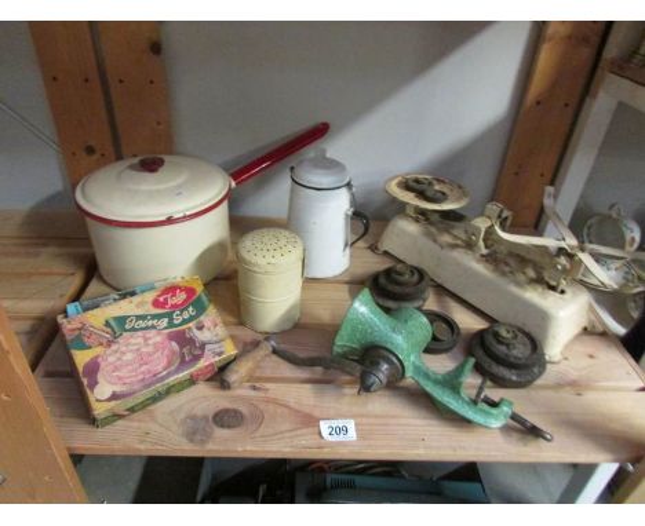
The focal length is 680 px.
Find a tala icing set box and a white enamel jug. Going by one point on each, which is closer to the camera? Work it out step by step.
Tala icing set box: pixel (144, 344), depth ≈ 80.9 cm
White enamel jug: pixel (324, 214), depth ≈ 91.2 cm
Compare the depths: 80.9 < 91.2
Closer: tala icing set box
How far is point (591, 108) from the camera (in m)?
1.001
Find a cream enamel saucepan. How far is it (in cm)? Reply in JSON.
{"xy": [166, 214], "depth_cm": 84.0}
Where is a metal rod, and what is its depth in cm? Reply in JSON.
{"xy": [523, 422], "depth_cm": 77.5}
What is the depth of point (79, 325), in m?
0.825
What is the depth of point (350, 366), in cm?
80.3
